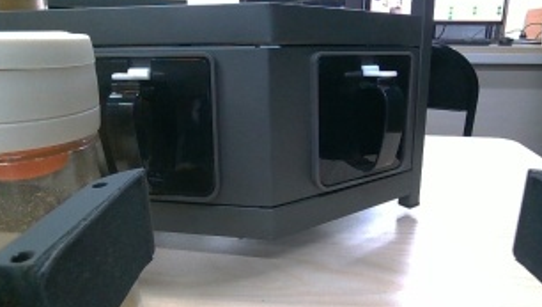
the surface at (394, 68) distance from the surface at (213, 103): 11.7 cm
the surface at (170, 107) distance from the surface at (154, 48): 3.2 cm
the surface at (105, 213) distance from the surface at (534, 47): 176.8 cm
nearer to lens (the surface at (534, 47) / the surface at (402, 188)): the surface at (402, 188)
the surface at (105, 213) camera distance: 7.7 cm
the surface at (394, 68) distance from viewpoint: 24.2 cm
